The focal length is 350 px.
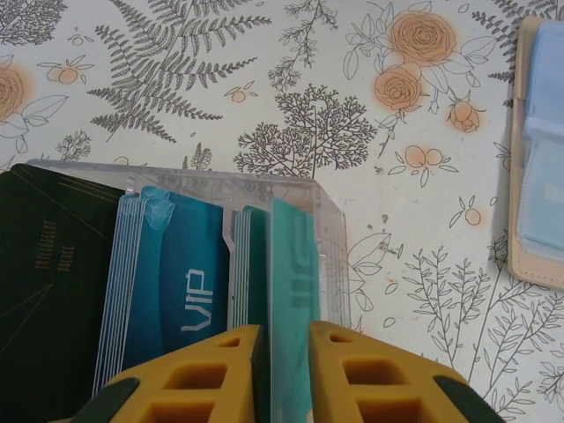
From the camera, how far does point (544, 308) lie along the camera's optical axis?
0.163 m

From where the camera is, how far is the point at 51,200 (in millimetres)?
108

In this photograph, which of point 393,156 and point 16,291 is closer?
point 16,291

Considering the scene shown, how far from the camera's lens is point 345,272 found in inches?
6.60

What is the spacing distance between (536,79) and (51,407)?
0.260 meters

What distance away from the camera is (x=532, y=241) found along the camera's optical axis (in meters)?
0.162

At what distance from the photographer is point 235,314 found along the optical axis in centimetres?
11.6

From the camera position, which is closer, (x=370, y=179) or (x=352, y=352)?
(x=352, y=352)

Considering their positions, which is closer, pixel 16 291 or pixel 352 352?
pixel 352 352

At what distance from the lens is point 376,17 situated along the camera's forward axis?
21.2 centimetres

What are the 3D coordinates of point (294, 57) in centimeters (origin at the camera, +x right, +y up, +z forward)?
(1.0, 9.1, 20.3)

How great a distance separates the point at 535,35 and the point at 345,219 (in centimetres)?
16.1

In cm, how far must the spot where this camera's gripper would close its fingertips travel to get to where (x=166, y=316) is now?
4.1

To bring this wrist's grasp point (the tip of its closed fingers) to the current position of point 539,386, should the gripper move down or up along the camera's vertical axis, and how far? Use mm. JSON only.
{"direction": "down", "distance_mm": 43}

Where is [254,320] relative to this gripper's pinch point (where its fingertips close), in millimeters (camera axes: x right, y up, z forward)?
(-10, -1, 22)

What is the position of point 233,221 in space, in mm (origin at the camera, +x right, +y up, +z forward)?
(-16, -4, 124)

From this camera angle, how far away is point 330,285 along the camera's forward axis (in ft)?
0.526

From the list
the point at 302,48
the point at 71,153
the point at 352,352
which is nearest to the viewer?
the point at 352,352

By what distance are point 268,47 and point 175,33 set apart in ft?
0.186

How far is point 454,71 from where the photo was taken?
201 mm

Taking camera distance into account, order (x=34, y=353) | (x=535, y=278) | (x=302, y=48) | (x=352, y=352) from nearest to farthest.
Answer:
1. (x=352, y=352)
2. (x=34, y=353)
3. (x=535, y=278)
4. (x=302, y=48)

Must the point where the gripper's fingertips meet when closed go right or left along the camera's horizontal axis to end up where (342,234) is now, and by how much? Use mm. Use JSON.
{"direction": "right", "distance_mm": 30}

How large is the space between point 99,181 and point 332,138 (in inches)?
4.63

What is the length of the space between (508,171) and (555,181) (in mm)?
21

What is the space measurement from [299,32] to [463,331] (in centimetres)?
18.6

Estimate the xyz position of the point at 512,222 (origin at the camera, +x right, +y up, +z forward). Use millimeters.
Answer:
(114, -5, 168)

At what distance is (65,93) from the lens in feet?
0.641
